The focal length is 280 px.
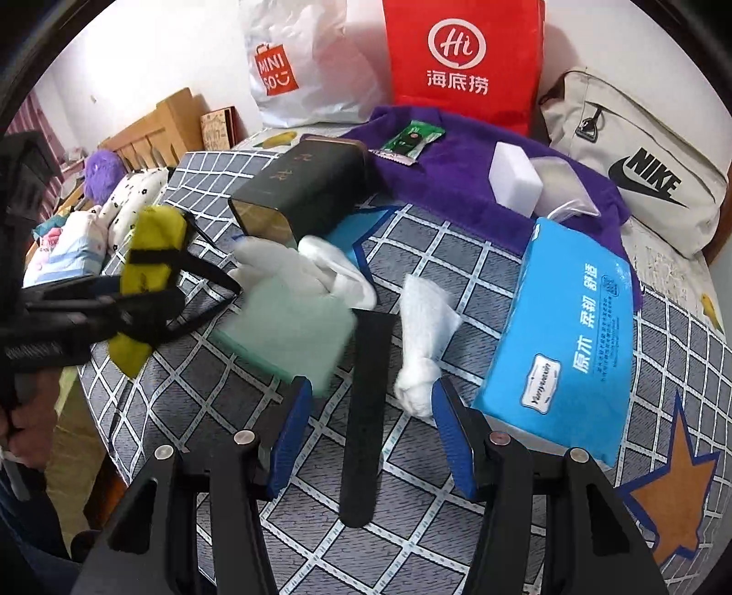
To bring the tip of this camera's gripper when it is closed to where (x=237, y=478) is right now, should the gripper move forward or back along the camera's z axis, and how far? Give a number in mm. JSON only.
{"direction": "back", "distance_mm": 72}

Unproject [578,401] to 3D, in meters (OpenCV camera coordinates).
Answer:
(0.099, 0.043, 0.103)

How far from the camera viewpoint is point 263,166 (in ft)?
1.07

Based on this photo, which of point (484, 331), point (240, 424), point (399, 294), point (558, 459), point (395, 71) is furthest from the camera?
point (395, 71)

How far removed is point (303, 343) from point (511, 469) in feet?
0.43

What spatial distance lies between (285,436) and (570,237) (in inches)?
8.14

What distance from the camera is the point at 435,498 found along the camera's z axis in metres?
0.14

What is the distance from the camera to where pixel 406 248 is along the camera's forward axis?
23.5 centimetres

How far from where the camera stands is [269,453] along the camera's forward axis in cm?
7.0

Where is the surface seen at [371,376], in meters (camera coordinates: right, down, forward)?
(0.000, 0.042, 0.179)

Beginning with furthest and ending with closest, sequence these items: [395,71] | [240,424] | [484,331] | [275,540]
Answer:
[395,71] → [484,331] → [240,424] → [275,540]

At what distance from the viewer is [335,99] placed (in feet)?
1.18

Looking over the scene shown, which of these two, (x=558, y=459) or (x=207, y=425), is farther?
(x=207, y=425)

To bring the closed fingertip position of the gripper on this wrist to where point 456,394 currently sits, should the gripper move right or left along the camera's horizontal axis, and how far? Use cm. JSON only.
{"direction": "right", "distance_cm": 3.1}

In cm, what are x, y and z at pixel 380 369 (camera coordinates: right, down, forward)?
(0.6, 3.7, 18.1)

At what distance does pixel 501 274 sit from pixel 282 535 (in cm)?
25.3

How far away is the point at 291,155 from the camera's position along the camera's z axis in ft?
0.78

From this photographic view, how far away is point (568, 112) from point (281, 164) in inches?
15.67

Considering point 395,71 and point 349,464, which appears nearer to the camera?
point 349,464

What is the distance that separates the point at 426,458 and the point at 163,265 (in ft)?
0.64

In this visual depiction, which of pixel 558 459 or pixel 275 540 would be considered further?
pixel 275 540

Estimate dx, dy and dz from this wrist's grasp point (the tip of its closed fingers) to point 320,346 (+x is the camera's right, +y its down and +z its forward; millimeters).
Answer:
(-31, -16, 36)

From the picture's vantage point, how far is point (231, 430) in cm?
16.7

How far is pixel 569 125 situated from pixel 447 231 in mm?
285

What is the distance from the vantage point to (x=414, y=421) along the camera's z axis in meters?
0.16

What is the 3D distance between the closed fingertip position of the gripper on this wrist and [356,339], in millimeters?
67

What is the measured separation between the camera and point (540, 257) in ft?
0.50
